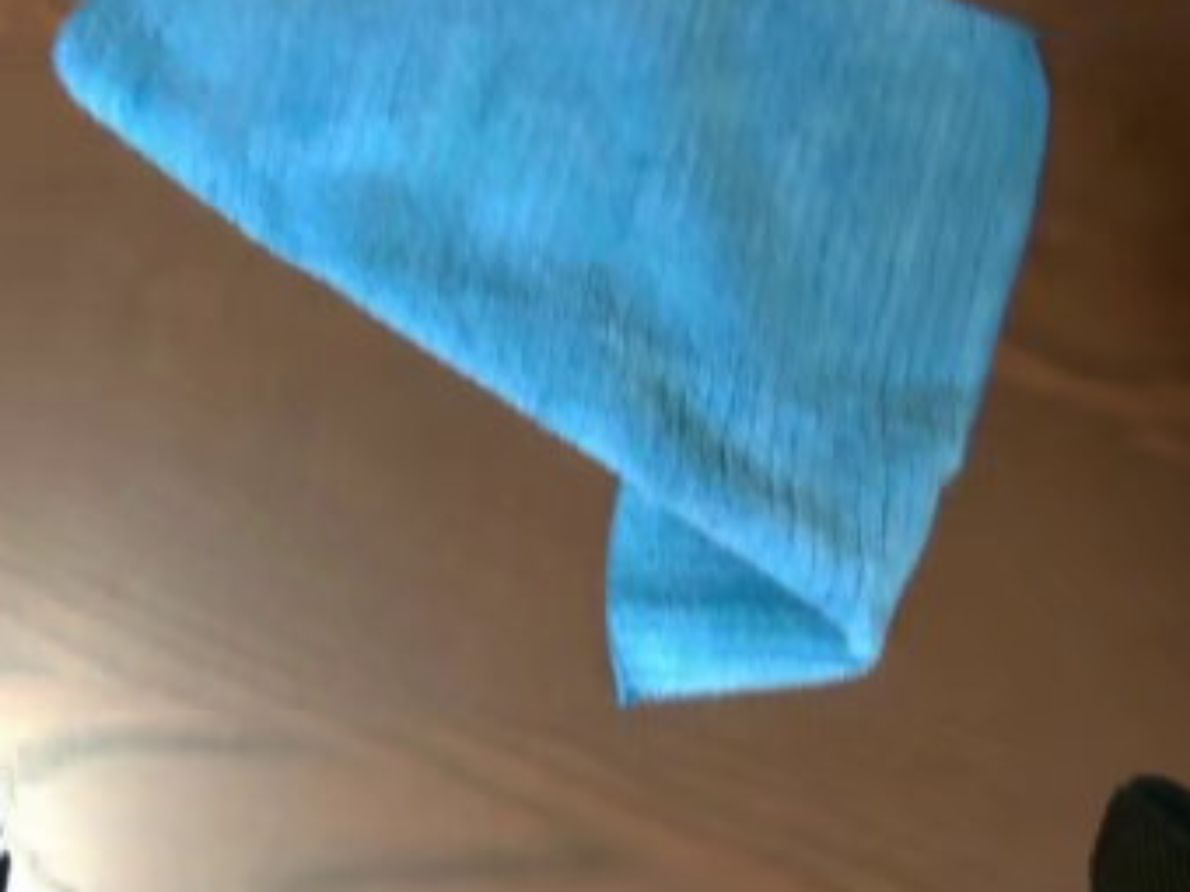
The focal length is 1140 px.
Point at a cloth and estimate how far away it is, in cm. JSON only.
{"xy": [638, 145], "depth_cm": 34.4}
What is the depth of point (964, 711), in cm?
36.4
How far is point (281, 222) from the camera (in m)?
0.341
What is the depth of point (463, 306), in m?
0.340
